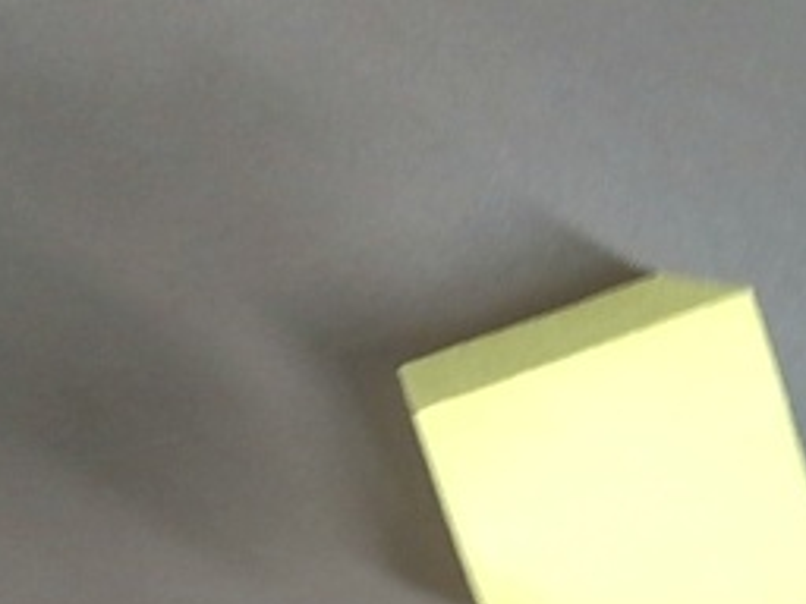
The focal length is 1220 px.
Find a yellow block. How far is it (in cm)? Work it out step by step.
Position in the image: (612, 445)
Edge pixels: (458, 547), (796, 434)
Span in pixels = sqrt((796 - 458)**2 + (547 - 434)**2) = 356 px
Actual span ~ 6.1 cm
Depth = focal length * actual span / span in pixels = 1220 * 6.1 / 356 = 20.9 cm
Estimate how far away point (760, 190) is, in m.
0.26
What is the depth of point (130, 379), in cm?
27.0
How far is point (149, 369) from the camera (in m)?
0.27
